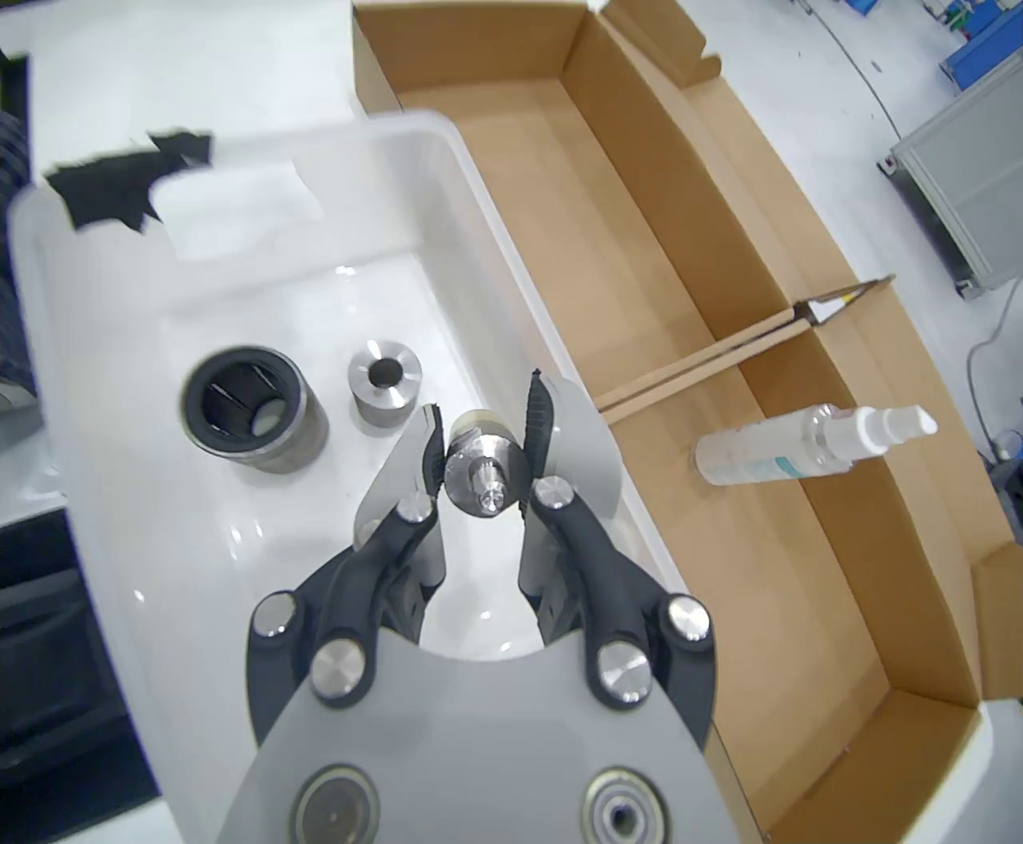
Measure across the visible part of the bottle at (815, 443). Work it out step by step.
Real size ≈ 3.9 cm
Edges: (811, 407), (820, 475)
Size in pixels = √((820 − 811)² + (475 − 407)²) = 69 px
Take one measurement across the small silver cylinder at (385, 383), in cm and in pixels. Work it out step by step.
Real size ≈ 3.6 cm
Edges: (348, 383), (420, 383)
Size in pixels = 420 − 348 = 72 px
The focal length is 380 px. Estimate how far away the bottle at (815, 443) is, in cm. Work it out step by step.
Depth = focal length × real size / size in pixels = 380 × 3.9 / 69 = 21.5 cm
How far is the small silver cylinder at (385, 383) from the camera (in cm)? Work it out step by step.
Depth = focal length × real size / size in pixels = 380 × 3.6 / 72 = 19.0 cm
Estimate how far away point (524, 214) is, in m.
0.311
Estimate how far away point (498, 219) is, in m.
0.187
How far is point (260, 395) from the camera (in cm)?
20.4
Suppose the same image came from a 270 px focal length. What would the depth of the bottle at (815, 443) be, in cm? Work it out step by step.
Depth = focal length × real size / size in pixels = 270 × 3.9 / 69 = 15.3 cm
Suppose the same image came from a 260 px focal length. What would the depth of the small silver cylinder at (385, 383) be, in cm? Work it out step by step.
Depth = focal length × real size / size in pixels = 260 × 3.6 / 72 = 13.0 cm
